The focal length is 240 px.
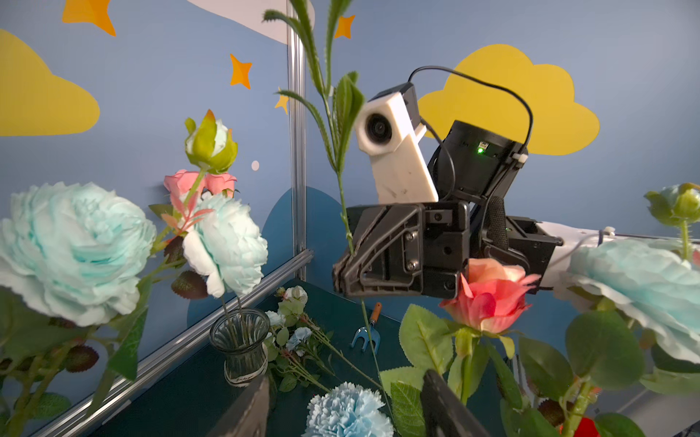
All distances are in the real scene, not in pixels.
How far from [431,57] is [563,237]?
1.464 feet

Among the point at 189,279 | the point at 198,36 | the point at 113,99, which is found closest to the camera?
the point at 189,279

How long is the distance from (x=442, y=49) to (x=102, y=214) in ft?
1.971

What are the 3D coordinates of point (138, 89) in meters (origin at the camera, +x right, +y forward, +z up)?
(-0.322, 0.380, 0.210)

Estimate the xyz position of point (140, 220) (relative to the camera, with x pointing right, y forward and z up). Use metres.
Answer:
(-0.120, 0.142, 0.007)

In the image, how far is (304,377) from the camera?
55.4 centimetres

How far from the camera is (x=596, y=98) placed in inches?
16.94

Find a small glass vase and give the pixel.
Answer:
(240, 347)

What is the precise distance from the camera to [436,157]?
0.250 metres

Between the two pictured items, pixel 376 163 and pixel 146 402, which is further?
pixel 146 402

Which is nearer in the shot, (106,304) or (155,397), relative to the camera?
(106,304)

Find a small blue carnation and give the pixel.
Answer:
(348,412)

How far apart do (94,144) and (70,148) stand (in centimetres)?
2.6

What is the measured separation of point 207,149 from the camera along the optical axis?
0.464ft

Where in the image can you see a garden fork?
(365, 335)

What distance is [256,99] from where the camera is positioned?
558 millimetres

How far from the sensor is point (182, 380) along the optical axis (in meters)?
0.528

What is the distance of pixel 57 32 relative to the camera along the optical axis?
302 mm

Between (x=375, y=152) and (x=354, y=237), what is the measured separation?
5.9cm

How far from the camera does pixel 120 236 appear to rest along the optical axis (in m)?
0.127
